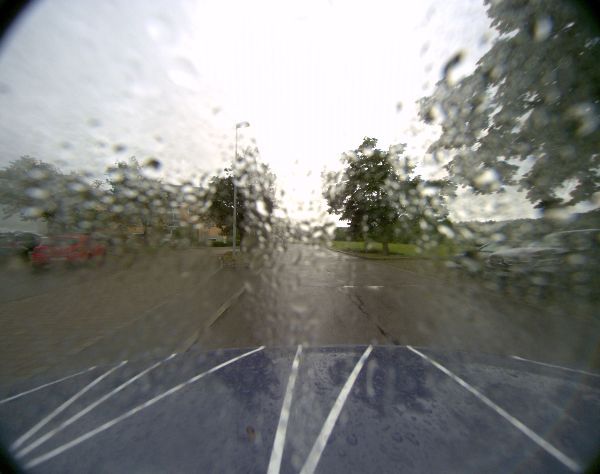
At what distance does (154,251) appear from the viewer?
17766 mm

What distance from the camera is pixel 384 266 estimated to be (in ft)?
38.2

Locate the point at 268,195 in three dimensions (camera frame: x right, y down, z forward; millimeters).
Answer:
(-2352, -3128, 15049)

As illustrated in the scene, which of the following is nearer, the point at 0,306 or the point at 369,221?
the point at 0,306

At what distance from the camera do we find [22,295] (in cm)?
607

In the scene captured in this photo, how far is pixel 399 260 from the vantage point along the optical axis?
45.7 feet

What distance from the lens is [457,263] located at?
8322 millimetres

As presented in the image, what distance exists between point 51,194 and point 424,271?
2911cm

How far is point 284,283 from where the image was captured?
781 centimetres

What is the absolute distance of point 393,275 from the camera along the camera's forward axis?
28.7 feet

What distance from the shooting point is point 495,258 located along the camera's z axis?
19.2 feet

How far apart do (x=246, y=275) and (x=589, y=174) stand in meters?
11.1

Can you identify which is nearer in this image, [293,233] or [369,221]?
[369,221]

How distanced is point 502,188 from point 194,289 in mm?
9470

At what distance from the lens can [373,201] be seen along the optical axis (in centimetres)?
1572

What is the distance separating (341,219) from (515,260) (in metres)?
14.8

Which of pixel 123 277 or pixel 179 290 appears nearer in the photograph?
pixel 179 290

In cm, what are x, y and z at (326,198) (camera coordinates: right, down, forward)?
(198, -323, 1687)

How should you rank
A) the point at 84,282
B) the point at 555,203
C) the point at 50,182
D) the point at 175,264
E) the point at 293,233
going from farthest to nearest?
the point at 293,233 → the point at 50,182 → the point at 175,264 → the point at 84,282 → the point at 555,203

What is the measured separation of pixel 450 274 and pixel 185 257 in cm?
1622

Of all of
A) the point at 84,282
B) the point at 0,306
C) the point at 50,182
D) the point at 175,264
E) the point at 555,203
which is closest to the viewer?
the point at 0,306

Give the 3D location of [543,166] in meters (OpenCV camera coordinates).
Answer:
(5.12, -1.54, 4.44)

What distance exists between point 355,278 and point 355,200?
356 inches
